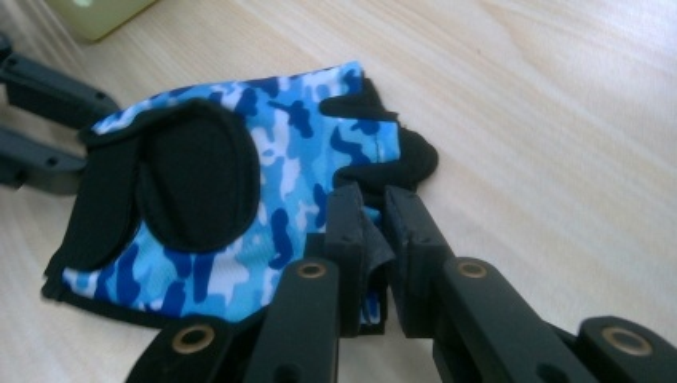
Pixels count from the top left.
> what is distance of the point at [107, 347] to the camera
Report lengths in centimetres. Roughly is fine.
12 centimetres
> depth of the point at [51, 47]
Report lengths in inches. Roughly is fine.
8 inches
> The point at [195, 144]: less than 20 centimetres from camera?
Yes
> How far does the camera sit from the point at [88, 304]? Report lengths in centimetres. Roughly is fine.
11 centimetres
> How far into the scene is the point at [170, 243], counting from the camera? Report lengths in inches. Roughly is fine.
4 inches
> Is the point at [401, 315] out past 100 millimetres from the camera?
No
